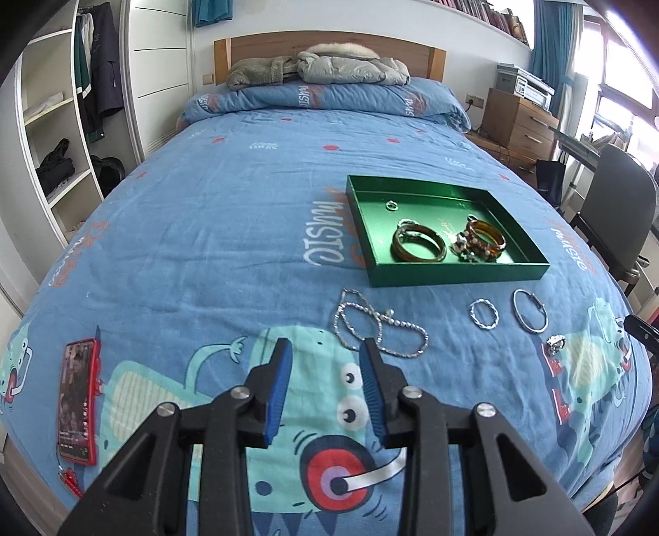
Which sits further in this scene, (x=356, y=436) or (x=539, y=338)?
(x=539, y=338)

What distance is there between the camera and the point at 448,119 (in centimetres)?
109.5

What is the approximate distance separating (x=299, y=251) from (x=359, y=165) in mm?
308

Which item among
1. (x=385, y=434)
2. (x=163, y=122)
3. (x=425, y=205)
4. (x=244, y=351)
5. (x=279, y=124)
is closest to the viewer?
(x=385, y=434)

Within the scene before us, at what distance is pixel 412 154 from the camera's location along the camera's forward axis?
616mm

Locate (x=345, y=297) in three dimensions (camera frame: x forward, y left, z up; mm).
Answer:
(267, -21, -21)

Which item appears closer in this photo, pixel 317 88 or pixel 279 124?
pixel 279 124

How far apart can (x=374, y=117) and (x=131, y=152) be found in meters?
1.295

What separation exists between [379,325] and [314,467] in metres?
0.147

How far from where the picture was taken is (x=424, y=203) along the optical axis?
0.412 m

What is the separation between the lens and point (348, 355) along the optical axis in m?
0.225

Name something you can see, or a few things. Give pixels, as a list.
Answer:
- silver chain (381,321)

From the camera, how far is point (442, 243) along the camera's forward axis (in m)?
0.315

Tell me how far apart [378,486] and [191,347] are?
0.215 metres

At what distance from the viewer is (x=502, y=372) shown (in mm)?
206

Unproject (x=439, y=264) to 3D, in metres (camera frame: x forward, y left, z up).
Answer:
(0.257, -0.124, 0.015)

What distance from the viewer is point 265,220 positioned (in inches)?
13.90

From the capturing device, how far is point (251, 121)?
2.768 feet
